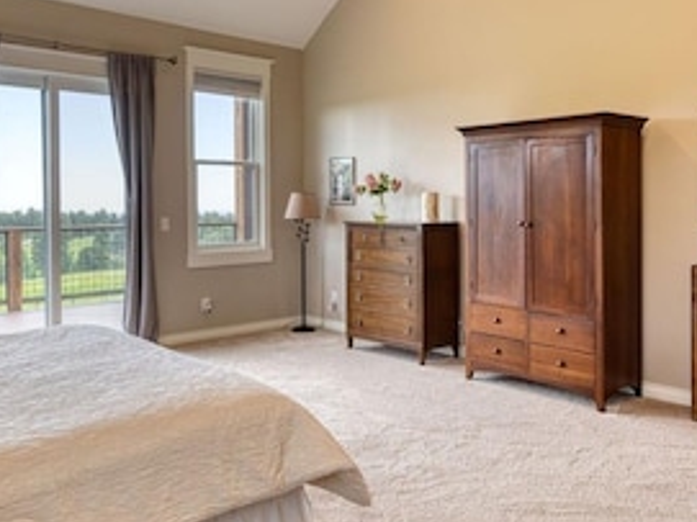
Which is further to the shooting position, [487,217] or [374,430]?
[487,217]

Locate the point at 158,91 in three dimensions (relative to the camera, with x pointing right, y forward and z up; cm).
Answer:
(-165, 607, 149)

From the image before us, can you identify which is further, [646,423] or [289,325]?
[289,325]

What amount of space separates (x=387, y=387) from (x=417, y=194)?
186 centimetres

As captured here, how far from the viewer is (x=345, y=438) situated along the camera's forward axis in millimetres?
3941

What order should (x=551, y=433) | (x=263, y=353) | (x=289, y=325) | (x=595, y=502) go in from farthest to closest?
(x=289, y=325) → (x=263, y=353) → (x=551, y=433) → (x=595, y=502)

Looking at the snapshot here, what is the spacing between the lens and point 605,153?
426 cm

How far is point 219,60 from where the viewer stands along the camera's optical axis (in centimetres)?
642

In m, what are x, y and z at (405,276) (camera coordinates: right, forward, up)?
(0.46, 5.70, -0.10)

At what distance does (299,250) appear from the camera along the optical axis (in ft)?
23.5

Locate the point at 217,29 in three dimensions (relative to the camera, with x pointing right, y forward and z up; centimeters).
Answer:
(-120, 638, 215)

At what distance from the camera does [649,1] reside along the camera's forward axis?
4397mm

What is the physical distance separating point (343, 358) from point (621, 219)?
246 cm

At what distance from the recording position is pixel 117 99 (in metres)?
5.75

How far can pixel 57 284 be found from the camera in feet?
18.7

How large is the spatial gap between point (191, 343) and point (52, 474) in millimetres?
4436

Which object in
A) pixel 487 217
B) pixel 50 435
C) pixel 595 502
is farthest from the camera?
pixel 487 217

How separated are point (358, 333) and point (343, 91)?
233cm

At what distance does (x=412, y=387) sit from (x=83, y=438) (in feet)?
10.3

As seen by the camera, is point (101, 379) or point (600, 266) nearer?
point (101, 379)

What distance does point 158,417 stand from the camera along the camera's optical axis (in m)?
2.20

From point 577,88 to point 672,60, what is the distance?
0.69 meters

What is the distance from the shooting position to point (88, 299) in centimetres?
590
